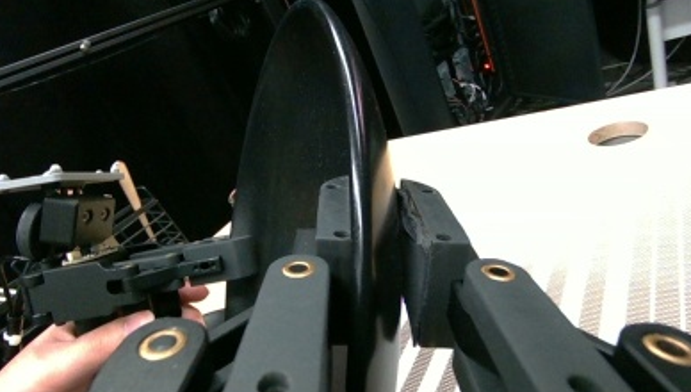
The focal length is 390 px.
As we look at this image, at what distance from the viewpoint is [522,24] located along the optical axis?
1665 millimetres

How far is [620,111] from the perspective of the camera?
40.8cm

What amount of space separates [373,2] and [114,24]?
0.897m

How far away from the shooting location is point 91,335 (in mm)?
219

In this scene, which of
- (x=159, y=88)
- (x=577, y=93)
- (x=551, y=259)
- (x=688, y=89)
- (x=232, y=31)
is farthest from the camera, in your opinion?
(x=577, y=93)

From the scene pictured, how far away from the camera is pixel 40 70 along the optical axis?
99.6cm

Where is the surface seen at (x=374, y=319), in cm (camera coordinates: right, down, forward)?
(0.6, 2.4, 7.6)

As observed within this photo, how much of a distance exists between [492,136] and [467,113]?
1341mm

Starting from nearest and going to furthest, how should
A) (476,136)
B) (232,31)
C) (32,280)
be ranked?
(32,280) < (476,136) < (232,31)

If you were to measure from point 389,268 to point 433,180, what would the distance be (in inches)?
15.48

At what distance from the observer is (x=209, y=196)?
4.586 ft

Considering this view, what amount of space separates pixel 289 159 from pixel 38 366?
0.601 ft

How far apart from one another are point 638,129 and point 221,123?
4.265 ft

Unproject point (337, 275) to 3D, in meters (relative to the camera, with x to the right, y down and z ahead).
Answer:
(-0.002, 0.016, 0.077)

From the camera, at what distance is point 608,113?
41.6 centimetres

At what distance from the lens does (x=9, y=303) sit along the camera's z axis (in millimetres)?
204

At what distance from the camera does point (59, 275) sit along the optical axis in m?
0.201

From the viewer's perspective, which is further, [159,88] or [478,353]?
[159,88]

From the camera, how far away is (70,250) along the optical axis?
0.230 m

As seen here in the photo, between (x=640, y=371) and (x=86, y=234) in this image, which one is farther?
(x=86, y=234)

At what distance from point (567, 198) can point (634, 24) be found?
1.776 m

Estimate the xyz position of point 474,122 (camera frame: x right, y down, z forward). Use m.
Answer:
(0.594, -0.340, 1.781)

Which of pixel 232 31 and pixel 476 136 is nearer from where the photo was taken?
pixel 476 136
